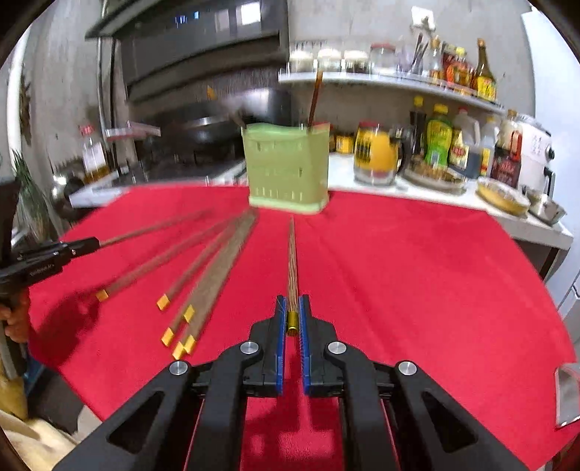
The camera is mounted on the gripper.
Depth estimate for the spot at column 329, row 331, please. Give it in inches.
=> Approx. 3.3 inches
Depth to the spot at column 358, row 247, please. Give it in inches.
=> Approx. 11.2 inches
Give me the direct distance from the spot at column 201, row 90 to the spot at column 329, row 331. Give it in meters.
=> Approx. 1.075 meters
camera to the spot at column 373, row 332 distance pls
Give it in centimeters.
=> Approx. 17.8 centimeters
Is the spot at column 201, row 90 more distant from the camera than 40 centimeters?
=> Yes
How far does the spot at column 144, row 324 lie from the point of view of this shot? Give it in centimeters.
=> Approx. 18.6 centimeters
